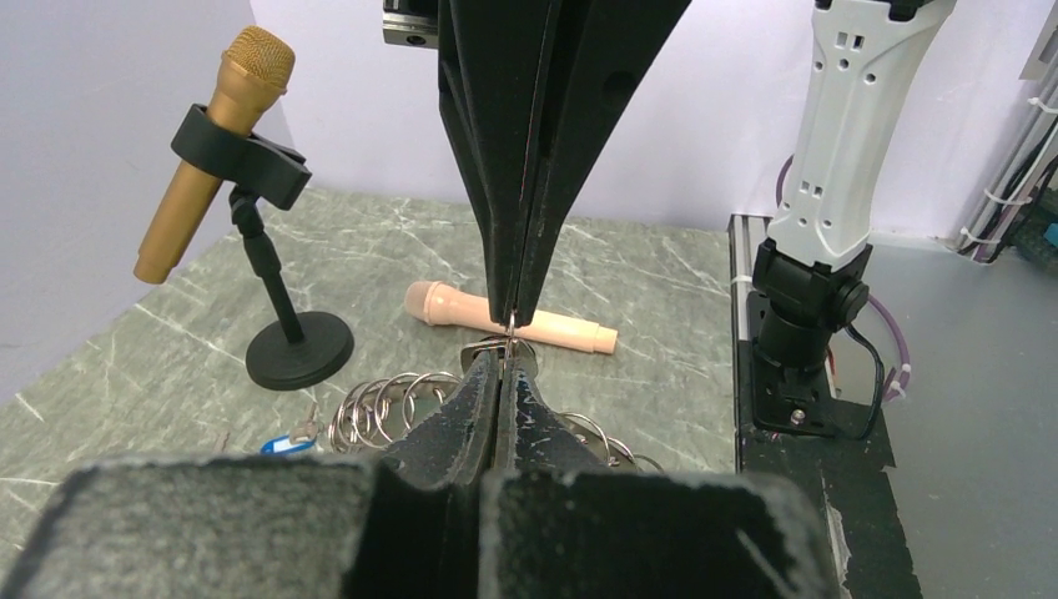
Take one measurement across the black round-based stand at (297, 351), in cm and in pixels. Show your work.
Actual size ≈ 10.8 cm
Edges: (248, 368), (352, 334)
Size in pixels = √((352 - 248)² + (368 - 334)²) = 109 px
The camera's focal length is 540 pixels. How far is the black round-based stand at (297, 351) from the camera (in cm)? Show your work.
Distance from the camera = focal length · actual size / size in pixels = 540 · 10.8 / 109 = 53.5 cm
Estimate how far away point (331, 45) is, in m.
0.77
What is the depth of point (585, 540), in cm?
3.1
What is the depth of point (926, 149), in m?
0.66
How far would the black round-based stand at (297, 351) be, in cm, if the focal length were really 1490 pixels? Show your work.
Distance from the camera = focal length · actual size / size in pixels = 1490 · 10.8 / 109 = 147.6 cm
